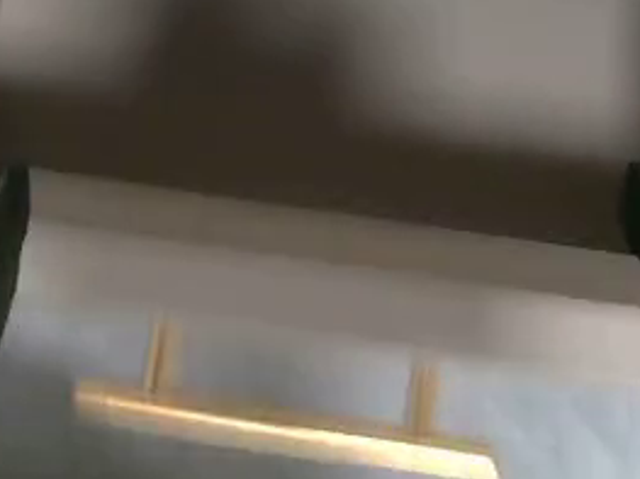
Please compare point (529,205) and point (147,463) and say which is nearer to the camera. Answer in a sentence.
Of point (529,205) and point (147,463), the one in front from the camera's view is point (529,205).
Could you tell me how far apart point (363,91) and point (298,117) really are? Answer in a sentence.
The actual distance between point (363,91) and point (298,117) is close to 33 millimeters.
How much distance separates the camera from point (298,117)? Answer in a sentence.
Measured from the camera, point (298,117) is 374 millimeters away.
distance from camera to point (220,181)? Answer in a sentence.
The scene depth at point (220,181) is 376 millimeters.
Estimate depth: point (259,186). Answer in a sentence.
From the lens, point (259,186) is about 375 millimeters away.
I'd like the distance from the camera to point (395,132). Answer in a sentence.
The camera sees point (395,132) at a depth of 374 millimeters.
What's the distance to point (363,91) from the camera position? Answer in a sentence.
The estimated depth of point (363,91) from the camera is 376 millimeters.
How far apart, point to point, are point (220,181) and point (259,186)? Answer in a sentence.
As the crow flies, point (220,181) to point (259,186) is 19 millimeters.
